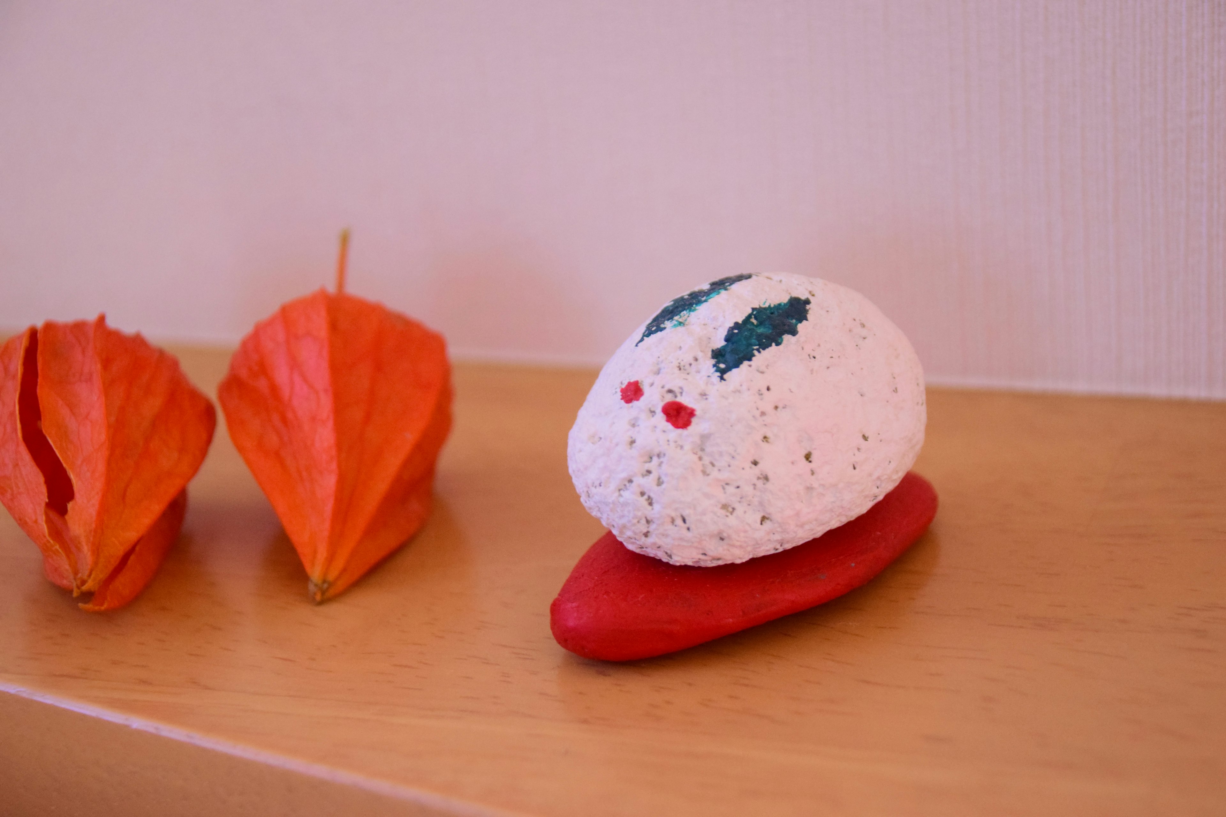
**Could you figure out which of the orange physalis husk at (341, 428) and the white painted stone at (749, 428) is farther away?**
The orange physalis husk is more distant.

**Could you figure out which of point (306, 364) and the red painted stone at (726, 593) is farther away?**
Point (306, 364) is more distant.

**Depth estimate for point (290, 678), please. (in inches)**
It's about 11.1 inches away.

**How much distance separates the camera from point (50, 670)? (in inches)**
Point (50, 670) sits about 11.3 inches away.

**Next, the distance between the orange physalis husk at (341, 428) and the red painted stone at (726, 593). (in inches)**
Close to 3.8 inches.

